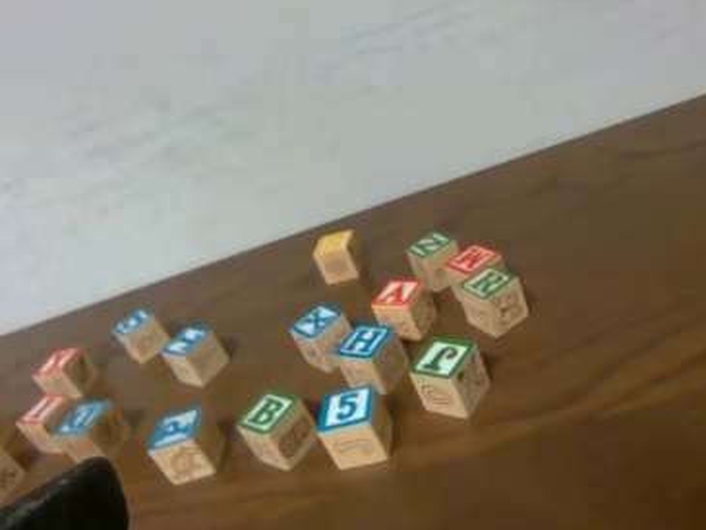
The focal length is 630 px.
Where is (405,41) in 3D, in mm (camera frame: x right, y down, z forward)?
(47, -196, 554)

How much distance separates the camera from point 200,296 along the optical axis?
607 millimetres

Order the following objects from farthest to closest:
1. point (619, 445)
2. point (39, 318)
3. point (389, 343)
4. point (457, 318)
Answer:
point (39, 318)
point (457, 318)
point (389, 343)
point (619, 445)

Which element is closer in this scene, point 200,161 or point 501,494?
point 501,494

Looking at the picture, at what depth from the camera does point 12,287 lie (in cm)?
69.4

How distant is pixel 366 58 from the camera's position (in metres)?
0.563

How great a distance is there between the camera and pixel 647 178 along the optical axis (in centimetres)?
47.5

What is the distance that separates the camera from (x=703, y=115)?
526mm

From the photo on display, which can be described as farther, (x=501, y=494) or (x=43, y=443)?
(x=43, y=443)

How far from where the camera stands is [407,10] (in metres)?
0.541

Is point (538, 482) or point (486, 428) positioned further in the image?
point (486, 428)

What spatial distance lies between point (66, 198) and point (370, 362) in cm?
41.3

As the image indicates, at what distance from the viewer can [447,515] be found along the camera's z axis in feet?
0.953

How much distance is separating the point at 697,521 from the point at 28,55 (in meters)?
0.610

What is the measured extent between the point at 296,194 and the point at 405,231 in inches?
5.07

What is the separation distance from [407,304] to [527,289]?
84 millimetres

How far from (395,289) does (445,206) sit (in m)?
0.175

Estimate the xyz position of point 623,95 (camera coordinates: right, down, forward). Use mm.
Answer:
(254, -159, 564)

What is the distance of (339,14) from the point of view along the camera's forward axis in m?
0.547

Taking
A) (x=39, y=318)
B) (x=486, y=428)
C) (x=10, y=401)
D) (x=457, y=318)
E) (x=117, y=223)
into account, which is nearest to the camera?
(x=486, y=428)

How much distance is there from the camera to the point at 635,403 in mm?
299

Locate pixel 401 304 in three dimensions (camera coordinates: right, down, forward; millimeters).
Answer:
(32, 26, 405)

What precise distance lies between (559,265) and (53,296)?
1.748 feet
